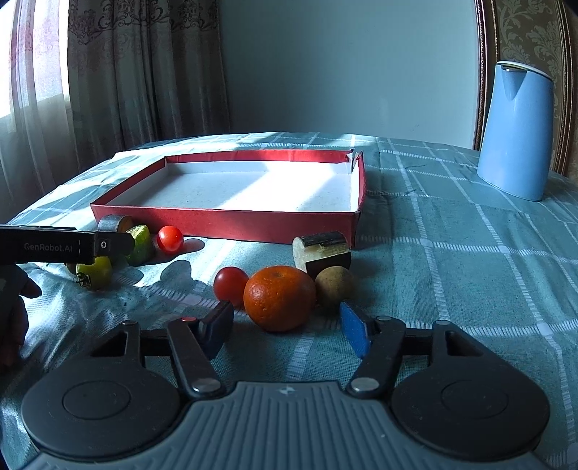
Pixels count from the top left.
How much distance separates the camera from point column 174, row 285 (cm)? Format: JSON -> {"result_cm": 20.3}
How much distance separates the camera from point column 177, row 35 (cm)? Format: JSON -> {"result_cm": 94.8}
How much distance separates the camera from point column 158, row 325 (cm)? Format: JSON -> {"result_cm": 15.8}
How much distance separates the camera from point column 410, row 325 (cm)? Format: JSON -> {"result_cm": 15.3}
